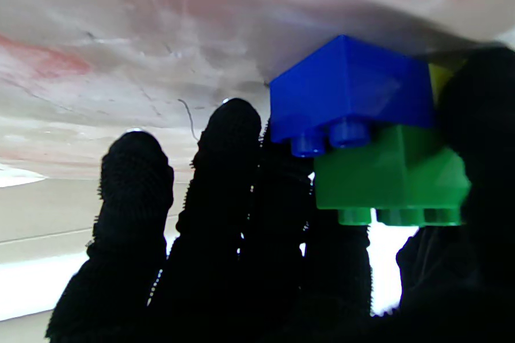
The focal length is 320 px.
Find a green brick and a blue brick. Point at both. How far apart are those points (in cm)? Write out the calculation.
Green brick: at (398, 175), depth: about 7.2 cm
Blue brick: at (357, 87), depth: about 6.7 cm
Gap in the image plane: about 2.2 cm
Depth gap = 7.2 - 6.7 = 0.5 cm
Distance = sqrt(gap in the image plane^2 + depth gap^2) = sqrt(2.2^2 + 0.5^2) = 2.3 cm
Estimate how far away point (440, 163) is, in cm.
7.7
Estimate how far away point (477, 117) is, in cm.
6.6
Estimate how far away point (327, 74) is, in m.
0.071
